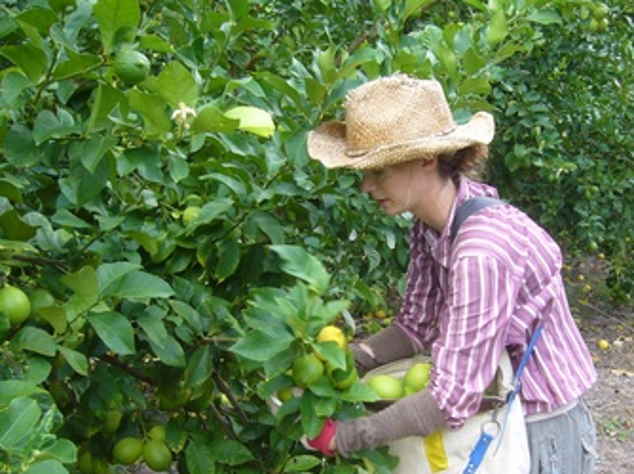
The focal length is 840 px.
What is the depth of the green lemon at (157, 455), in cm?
165.0
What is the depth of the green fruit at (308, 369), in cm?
165.0
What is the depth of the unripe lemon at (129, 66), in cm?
145.0
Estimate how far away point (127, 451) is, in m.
1.890
